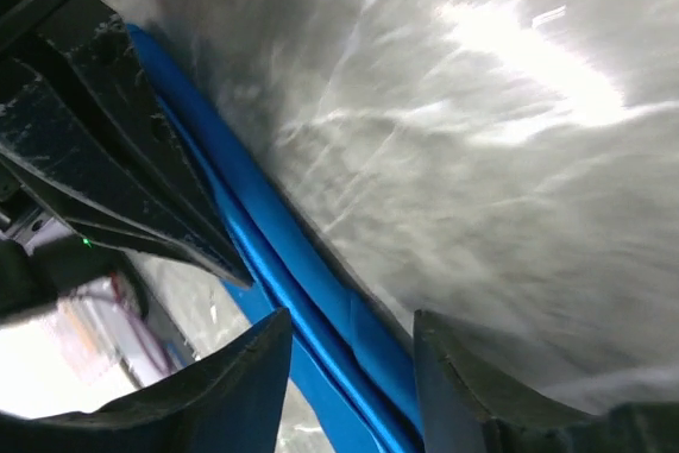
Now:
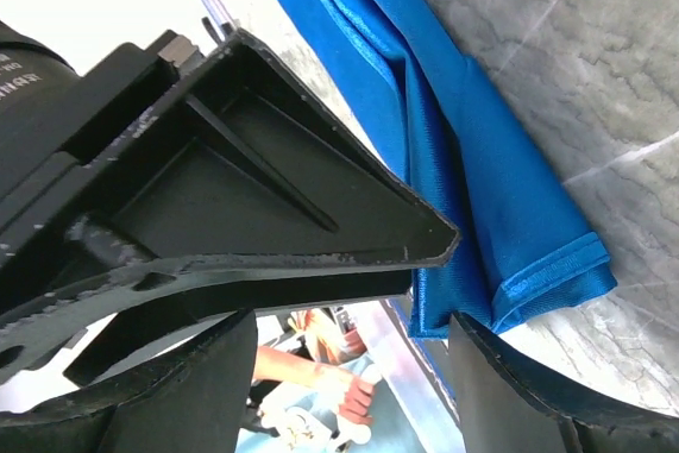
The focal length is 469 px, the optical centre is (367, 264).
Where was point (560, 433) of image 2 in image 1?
on the gripper
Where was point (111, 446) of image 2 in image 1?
on the gripper
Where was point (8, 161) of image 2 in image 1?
out of view
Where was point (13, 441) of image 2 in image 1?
on the gripper
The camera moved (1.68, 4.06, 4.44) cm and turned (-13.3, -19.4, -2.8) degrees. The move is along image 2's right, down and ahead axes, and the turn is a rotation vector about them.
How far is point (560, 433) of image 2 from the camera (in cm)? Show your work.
Same point in image 1: it moves with the camera, so can't triangulate
Depth: about 6.2 cm
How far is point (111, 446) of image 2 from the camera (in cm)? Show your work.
Same point in image 1: it moves with the camera, so can't triangulate
Depth: about 6.7 cm
